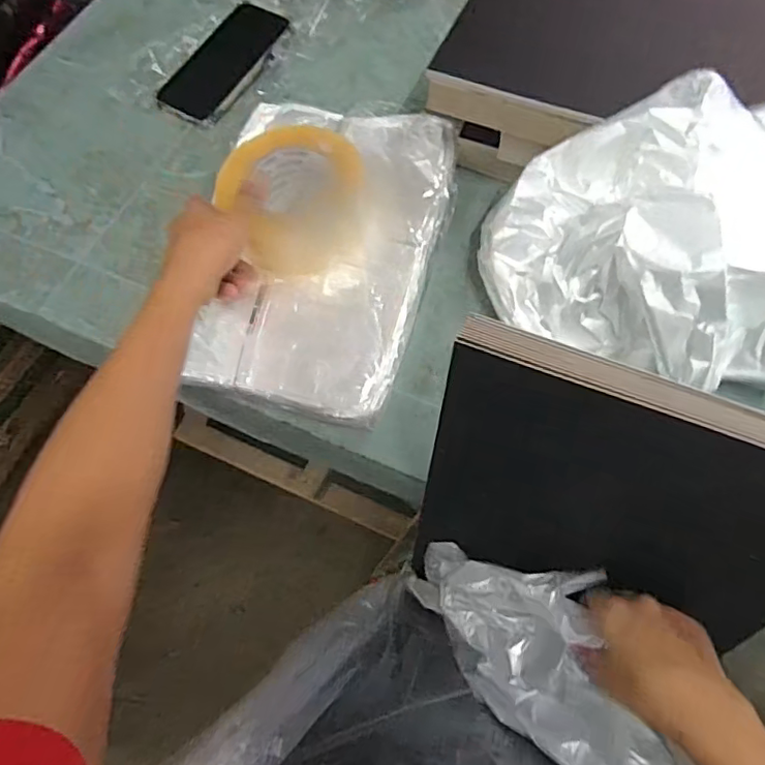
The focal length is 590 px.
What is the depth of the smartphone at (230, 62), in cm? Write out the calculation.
Edge pixels: (273, 12), (179, 114)
Actual size across the line of sight ≈ 16.0 cm
Size in pixels = √((273 - 179)² + (114 - 12)²) = 139 px
Depth = focal length · actual size / size in pixels = 590 · 16.0 / 139 = 67.9 cm
